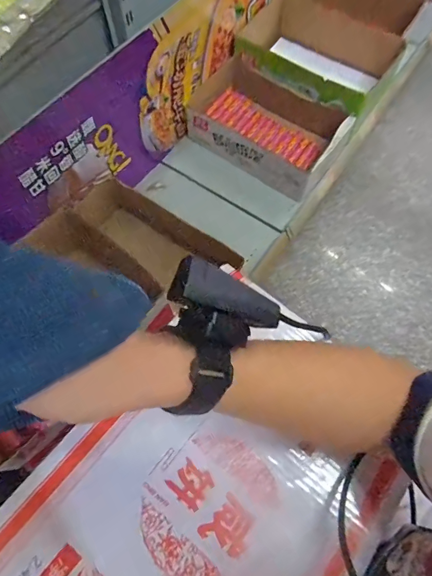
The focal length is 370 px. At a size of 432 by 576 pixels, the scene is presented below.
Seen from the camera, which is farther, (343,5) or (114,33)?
(343,5)

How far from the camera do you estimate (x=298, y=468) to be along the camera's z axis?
0.352 metres

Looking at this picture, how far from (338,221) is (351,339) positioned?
1.124 feet

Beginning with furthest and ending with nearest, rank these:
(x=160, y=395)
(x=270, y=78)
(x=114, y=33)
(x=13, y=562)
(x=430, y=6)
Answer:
(x=430, y=6)
(x=270, y=78)
(x=114, y=33)
(x=13, y=562)
(x=160, y=395)

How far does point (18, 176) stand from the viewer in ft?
2.040

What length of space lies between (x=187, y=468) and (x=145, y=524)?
0.057m

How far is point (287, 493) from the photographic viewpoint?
34.6 cm

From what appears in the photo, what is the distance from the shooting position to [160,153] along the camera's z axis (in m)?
0.933

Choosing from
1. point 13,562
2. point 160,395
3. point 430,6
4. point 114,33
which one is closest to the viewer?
point 160,395

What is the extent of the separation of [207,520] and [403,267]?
0.908 m

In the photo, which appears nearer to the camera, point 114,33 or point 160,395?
point 160,395

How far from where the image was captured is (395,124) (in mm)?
1171

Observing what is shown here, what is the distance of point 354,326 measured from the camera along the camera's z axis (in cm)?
95.0

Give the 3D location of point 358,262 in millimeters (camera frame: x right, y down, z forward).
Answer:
(392, -70, 1031)

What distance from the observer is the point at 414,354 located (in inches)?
36.03

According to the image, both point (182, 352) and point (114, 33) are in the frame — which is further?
point (114, 33)

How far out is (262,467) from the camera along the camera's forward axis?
356 millimetres

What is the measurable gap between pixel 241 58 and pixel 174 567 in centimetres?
102.6

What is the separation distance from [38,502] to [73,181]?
0.570m

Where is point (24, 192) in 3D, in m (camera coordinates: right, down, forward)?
(-0.329, -0.164, 0.645)

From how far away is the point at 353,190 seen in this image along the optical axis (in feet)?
3.546

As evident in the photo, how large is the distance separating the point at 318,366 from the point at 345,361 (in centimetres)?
2.3

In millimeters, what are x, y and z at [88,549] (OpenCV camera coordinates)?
(-109, 224, 320)
